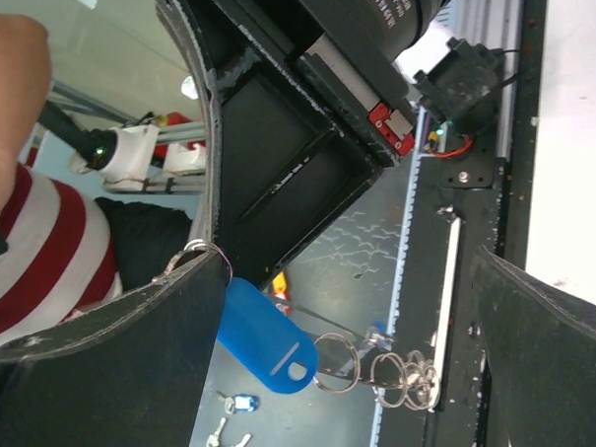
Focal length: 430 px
[request] How far left or right should I steer the arm to line up with the blue tag? Use a full sentence.
[reply] In the left-right direction, the blue tag is displaced from the claw by 0.029 metres to the left.
